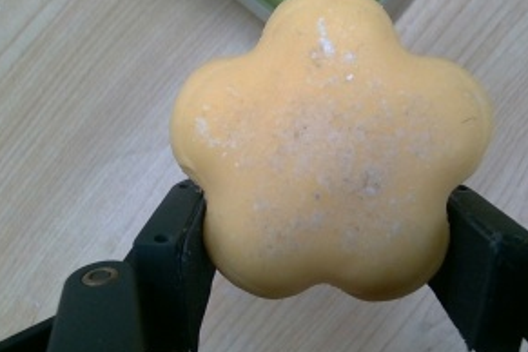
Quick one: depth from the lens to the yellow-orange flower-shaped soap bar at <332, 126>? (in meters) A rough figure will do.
The range from the camera to the yellow-orange flower-shaped soap bar at <332, 126> is 0.07 meters.
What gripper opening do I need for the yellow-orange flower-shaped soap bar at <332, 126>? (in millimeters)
The width of the yellow-orange flower-shaped soap bar at <332, 126> is 63 millimeters.
